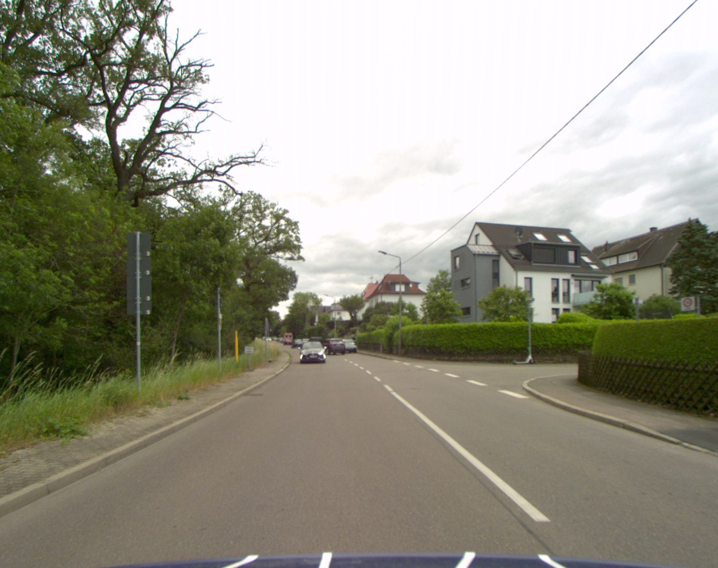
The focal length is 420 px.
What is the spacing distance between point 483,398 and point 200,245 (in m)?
15.1

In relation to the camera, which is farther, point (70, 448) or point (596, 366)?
point (596, 366)

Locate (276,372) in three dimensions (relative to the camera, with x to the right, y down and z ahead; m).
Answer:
(-3.96, 4.18, 19.17)

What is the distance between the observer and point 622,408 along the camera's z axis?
8842 millimetres

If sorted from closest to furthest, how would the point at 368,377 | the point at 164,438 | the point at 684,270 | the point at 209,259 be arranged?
the point at 164,438, the point at 368,377, the point at 209,259, the point at 684,270

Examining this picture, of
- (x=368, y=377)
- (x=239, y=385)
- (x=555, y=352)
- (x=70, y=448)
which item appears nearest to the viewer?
(x=70, y=448)

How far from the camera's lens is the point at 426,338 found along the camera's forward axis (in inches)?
1159

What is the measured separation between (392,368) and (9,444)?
1752cm

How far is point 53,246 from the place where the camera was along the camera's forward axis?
12846 millimetres

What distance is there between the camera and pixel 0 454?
5.26 m

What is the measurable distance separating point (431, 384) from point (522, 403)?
4386 millimetres

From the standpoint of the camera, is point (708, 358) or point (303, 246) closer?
point (708, 358)

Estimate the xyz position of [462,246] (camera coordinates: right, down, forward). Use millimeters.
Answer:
(10213, -3558, 44683)

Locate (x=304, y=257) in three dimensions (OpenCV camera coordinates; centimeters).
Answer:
(-760, -335, 5690)

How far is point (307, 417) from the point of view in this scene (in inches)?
347

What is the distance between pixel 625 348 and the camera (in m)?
10.9

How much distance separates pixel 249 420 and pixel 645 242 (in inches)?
2110

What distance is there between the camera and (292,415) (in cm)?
923

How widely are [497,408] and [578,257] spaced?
130 feet

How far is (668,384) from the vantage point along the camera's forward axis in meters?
9.00

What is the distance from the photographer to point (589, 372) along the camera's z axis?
11.9 meters

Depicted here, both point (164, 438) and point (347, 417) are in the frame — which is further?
point (347, 417)

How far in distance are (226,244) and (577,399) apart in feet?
58.5
